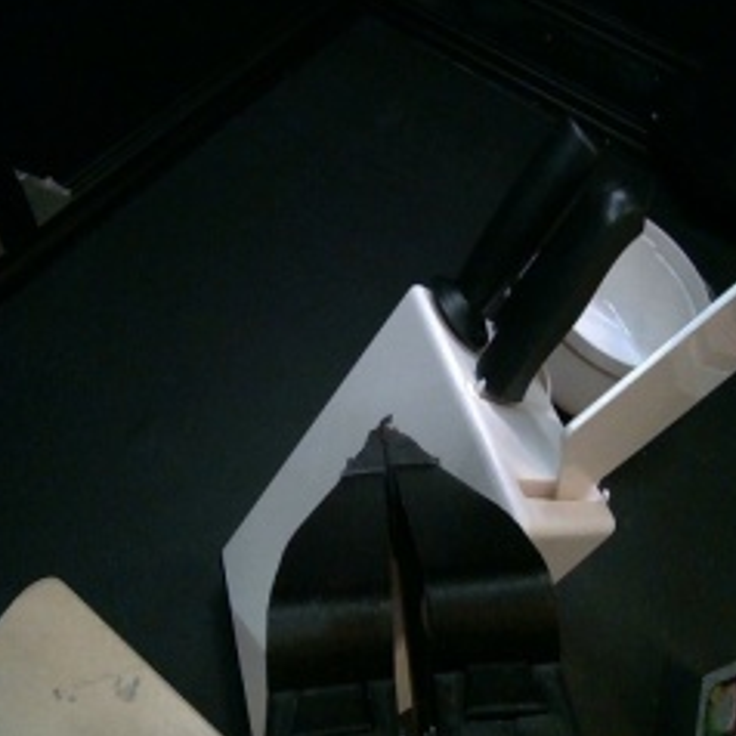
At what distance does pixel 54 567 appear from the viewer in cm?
22.9

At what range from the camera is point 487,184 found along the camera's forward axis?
416mm

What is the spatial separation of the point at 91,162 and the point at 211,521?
0.213 meters

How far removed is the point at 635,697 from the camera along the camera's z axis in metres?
0.236

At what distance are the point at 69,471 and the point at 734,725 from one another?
332mm

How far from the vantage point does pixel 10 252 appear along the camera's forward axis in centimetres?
29.0

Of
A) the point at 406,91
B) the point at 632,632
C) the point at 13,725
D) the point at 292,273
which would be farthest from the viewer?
the point at 406,91

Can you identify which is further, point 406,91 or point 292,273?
point 406,91

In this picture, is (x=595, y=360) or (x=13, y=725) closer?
(x=13, y=725)

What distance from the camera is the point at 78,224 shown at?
0.320m

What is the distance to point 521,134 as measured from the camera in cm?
46.2

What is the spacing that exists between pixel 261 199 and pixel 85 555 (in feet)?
0.714

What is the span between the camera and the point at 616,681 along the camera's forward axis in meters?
0.239

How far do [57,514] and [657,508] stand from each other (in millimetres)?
335

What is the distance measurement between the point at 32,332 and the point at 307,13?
0.336 meters

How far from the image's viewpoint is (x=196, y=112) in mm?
381

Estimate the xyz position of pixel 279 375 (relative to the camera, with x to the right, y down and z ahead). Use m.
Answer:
(-0.053, 0.004, 0.296)

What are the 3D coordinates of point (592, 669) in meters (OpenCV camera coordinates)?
(0.114, 0.115, 0.240)

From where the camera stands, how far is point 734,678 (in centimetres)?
22.3

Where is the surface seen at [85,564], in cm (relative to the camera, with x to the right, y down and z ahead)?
(-13.6, 7.1, 23.1)

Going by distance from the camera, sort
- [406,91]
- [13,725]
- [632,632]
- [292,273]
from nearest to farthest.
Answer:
[13,725] → [632,632] → [292,273] → [406,91]

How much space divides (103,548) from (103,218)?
182 millimetres

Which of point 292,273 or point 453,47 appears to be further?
point 453,47
